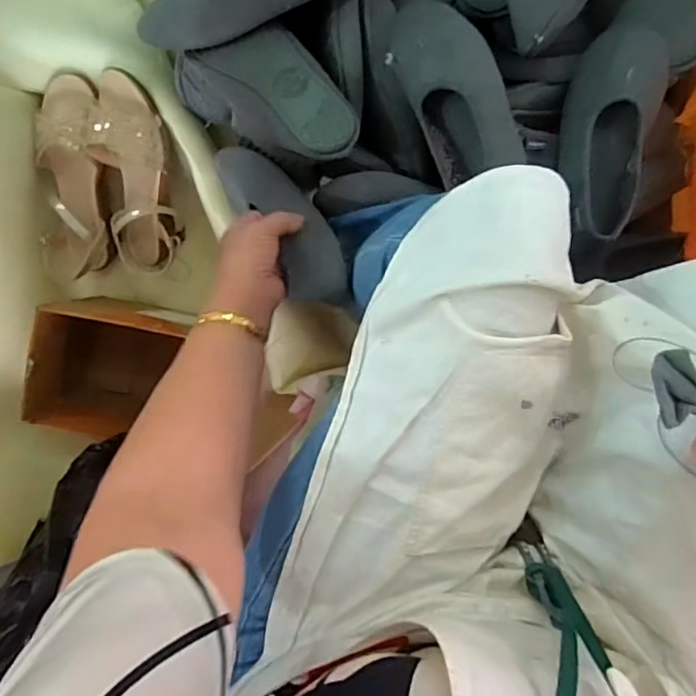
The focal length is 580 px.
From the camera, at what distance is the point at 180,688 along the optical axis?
272mm

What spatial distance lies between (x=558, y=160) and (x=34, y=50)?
2.265 feet

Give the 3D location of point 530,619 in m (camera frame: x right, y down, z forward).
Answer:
(0.119, 0.171, 0.397)

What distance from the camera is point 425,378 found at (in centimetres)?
38.2

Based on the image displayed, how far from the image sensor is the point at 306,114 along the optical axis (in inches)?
21.36

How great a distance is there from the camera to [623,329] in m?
0.403

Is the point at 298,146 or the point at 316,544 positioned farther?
the point at 298,146

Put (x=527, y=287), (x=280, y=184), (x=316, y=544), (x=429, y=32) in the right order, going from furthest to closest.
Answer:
(x=280, y=184)
(x=429, y=32)
(x=316, y=544)
(x=527, y=287)

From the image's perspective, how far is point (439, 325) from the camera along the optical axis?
0.374 meters

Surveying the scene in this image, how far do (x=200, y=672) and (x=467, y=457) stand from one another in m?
0.191

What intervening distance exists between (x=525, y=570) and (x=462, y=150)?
0.390m

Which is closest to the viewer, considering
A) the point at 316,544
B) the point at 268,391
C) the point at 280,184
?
the point at 316,544

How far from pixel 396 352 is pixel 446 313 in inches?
1.80

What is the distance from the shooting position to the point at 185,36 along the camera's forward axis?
0.560 m

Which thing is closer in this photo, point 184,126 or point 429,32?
point 429,32

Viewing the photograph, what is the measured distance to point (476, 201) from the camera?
1.240 feet

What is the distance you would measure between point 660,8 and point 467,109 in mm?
229

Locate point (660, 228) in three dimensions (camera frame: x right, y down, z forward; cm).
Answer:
(39.1, -15.0, 68.6)

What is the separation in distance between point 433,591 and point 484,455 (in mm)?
110

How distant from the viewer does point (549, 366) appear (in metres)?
0.404

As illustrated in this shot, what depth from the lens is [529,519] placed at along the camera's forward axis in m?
0.471

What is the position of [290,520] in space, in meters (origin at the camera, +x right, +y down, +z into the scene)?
(-0.039, 0.118, 0.440)

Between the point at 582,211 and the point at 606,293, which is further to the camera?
the point at 582,211
